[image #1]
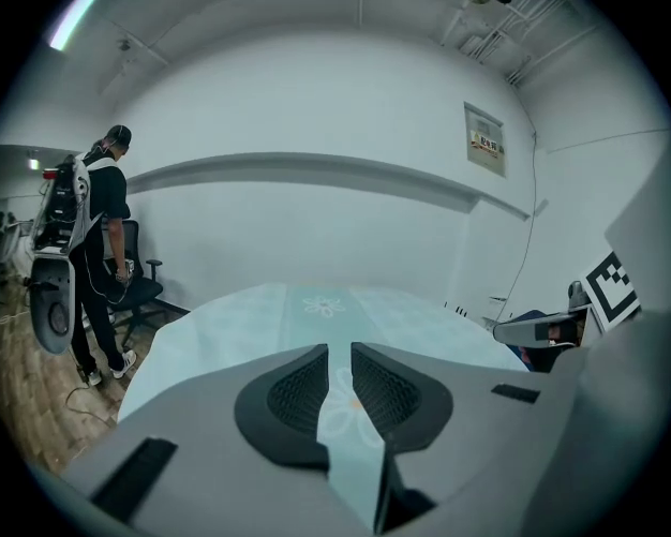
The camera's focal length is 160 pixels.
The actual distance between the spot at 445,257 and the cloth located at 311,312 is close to 116 cm.
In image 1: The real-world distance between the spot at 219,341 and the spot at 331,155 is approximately 105 cm.
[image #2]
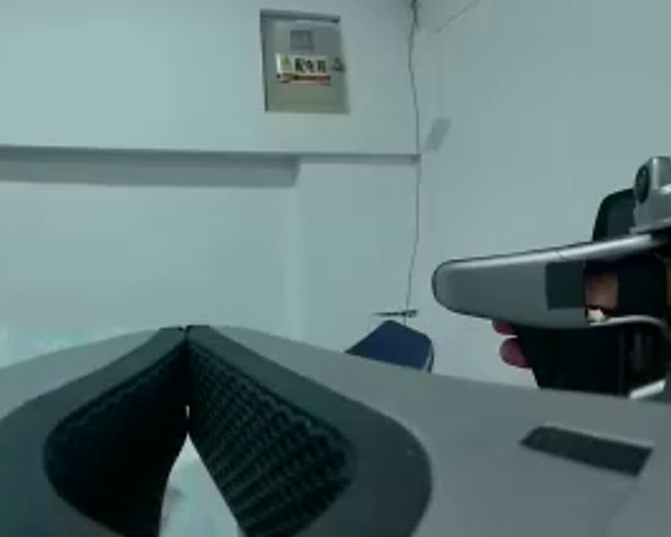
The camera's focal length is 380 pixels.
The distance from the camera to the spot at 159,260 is 168 cm.
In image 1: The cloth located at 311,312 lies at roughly 50 cm from the camera.
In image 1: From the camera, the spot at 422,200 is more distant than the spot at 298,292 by 41 cm.
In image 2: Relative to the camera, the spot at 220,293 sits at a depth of 183 cm.
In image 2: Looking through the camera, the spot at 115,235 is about 156 cm away.
